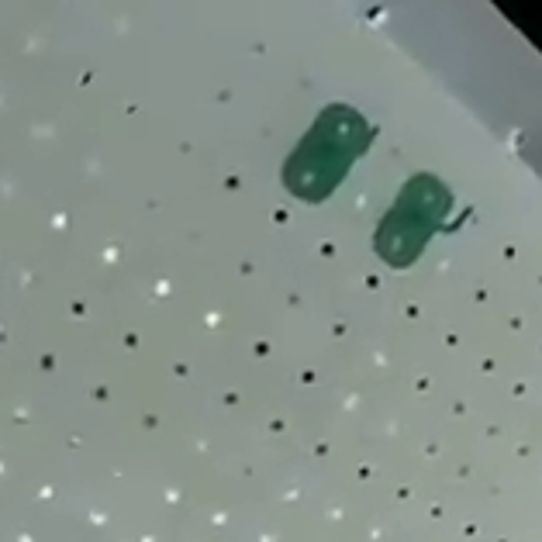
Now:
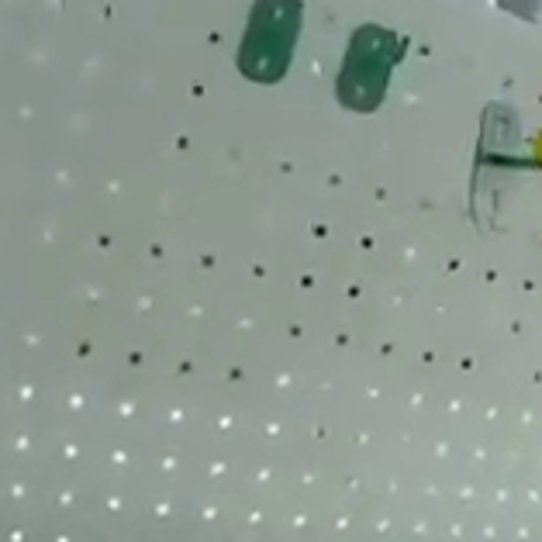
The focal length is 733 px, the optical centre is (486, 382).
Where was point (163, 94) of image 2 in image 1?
[194, 173]
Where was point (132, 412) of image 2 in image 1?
[51, 496]
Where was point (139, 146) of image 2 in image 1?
[150, 220]
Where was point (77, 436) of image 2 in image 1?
out of view
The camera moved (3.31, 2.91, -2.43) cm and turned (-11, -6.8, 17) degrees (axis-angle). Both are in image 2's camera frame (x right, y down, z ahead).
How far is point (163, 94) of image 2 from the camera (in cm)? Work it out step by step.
Same point in image 1: (194, 173)
Lens distortion: too large to triangulate
Estimated depth ≈ 29.1 cm
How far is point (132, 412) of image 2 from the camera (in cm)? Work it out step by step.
Same point in image 1: (51, 496)
Lens distortion: too large to triangulate
Estimated depth ≈ 32.8 cm
